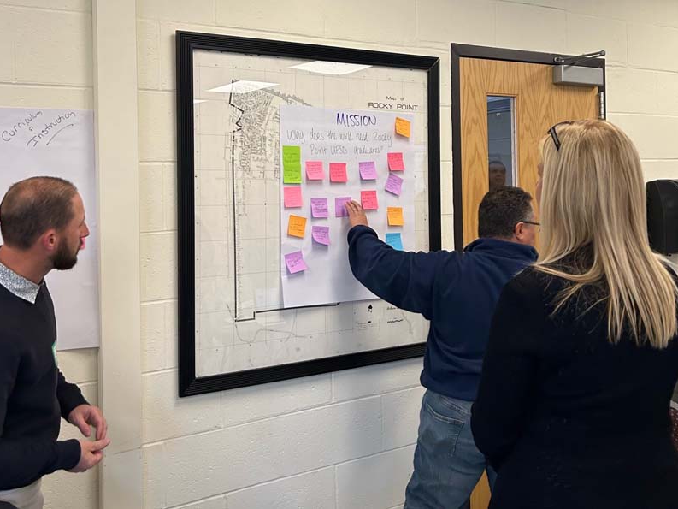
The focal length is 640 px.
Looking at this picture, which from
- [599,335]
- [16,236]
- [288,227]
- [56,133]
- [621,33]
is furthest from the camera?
[621,33]

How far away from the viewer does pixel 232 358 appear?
2.01 m

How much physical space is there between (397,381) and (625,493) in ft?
4.00

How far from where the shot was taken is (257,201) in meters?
2.03

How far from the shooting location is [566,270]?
118cm

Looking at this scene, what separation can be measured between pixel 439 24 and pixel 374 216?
2.56 ft

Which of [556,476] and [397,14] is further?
[397,14]

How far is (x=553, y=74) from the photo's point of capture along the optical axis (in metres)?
2.70

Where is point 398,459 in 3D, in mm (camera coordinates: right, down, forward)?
(222, 761, 2377)

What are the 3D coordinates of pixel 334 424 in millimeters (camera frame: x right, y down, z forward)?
(-15, 592, 2230)

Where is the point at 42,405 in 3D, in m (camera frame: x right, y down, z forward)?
(-0.66, 0.34, 1.43)

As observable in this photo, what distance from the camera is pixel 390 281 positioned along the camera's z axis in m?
1.98

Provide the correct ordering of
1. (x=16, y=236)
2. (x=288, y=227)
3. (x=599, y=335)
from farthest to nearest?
(x=288, y=227), (x=16, y=236), (x=599, y=335)

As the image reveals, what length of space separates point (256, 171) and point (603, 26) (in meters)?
1.80

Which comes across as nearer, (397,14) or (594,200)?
(594,200)

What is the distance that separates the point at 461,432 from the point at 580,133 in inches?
42.3

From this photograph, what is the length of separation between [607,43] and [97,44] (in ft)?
7.14

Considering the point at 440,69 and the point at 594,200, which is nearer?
the point at 594,200

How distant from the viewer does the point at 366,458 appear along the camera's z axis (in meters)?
2.30

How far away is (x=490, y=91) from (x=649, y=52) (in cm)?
98

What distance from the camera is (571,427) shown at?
1.18 m

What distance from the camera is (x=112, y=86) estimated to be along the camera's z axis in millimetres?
1773

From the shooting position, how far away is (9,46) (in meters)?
1.69
